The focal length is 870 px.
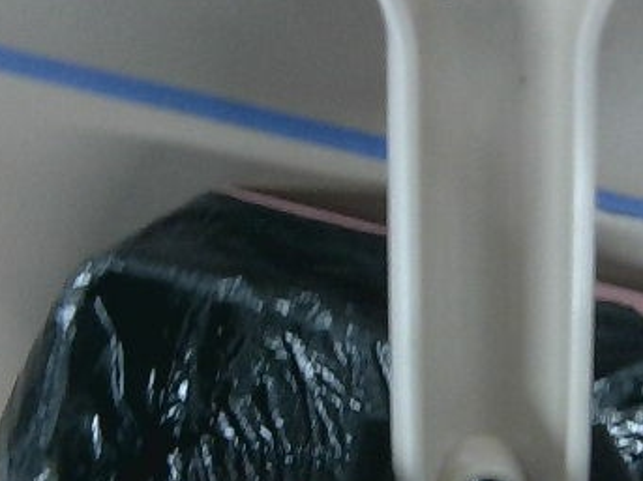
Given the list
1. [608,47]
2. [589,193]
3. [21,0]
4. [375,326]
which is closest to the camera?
[589,193]

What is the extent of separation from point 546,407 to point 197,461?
169mm

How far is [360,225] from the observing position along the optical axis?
31.2cm

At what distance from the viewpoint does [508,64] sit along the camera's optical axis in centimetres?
13.4

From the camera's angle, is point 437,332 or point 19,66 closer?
point 437,332

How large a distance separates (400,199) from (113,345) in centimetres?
16.4

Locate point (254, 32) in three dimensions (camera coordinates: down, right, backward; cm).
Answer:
(-7.3, -2.3, -31.0)

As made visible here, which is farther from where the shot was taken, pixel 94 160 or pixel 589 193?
pixel 94 160

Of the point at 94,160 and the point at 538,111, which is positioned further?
the point at 94,160

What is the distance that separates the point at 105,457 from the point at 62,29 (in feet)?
0.501

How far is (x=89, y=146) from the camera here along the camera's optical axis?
1.100ft

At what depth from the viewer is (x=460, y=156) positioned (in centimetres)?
13.5

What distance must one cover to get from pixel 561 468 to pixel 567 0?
2.82 inches

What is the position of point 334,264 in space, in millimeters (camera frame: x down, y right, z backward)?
(8, 4, -284)

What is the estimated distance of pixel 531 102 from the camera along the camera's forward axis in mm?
134

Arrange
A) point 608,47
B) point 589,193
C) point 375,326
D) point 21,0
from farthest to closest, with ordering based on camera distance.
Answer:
point 21,0, point 608,47, point 375,326, point 589,193

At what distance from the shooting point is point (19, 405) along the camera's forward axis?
300 millimetres

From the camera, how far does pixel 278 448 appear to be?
0.893 ft

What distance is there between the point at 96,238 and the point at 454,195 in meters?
0.234

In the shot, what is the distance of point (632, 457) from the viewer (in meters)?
0.251

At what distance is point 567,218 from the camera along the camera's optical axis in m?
0.130

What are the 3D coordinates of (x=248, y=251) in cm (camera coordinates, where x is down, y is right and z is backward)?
(0.4, -2.3, -28.5)
